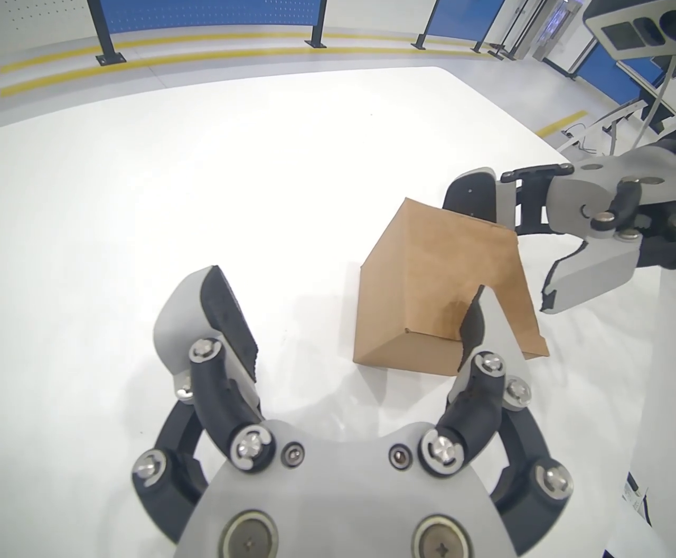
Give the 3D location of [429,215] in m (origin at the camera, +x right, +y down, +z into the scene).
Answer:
(0.051, -0.038, 0.151)

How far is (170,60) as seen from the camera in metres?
1.448

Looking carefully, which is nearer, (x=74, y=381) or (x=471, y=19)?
(x=74, y=381)

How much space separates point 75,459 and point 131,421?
0.030 m

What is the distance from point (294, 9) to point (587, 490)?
272.4 centimetres

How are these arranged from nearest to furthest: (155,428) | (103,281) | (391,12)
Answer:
(155,428), (103,281), (391,12)

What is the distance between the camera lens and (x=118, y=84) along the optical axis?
1.230m

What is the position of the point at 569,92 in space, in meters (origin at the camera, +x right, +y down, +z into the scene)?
(3.750, -3.134, 3.816)

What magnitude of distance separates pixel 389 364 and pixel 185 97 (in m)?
0.366

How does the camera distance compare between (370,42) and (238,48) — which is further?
(370,42)

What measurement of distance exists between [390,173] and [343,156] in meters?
0.059

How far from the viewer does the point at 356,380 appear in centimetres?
17.2

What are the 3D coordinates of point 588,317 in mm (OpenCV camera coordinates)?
(264, 41, 260)

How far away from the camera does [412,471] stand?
51 mm

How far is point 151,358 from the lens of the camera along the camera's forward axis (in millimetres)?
149

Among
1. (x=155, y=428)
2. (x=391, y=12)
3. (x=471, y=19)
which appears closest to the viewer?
(x=155, y=428)

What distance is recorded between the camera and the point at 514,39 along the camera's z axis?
11.909ft

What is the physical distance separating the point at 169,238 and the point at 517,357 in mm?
229

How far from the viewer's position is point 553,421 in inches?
7.50

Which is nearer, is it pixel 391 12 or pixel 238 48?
pixel 238 48

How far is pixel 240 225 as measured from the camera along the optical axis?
21.3 centimetres

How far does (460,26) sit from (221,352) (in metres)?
4.371

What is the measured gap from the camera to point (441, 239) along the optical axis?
0.481 ft
